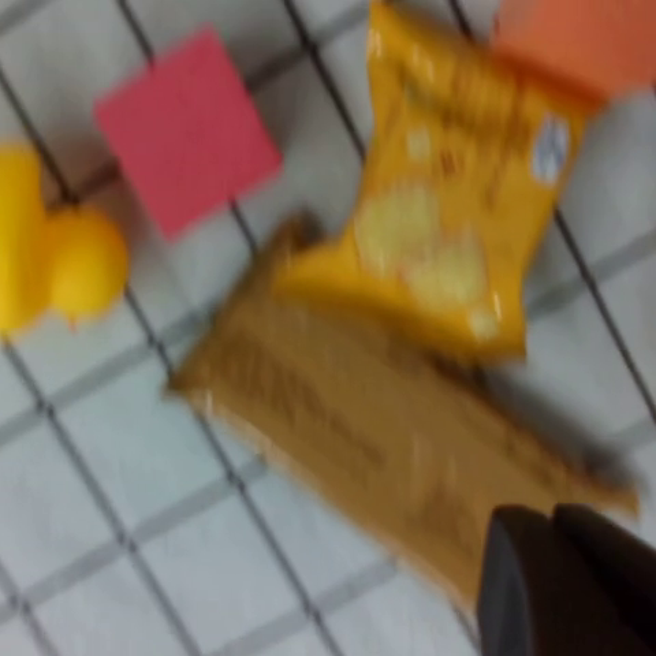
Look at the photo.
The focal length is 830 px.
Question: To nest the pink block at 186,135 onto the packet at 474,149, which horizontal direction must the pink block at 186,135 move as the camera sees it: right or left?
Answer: right

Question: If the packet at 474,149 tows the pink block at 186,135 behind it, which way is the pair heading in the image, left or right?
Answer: right

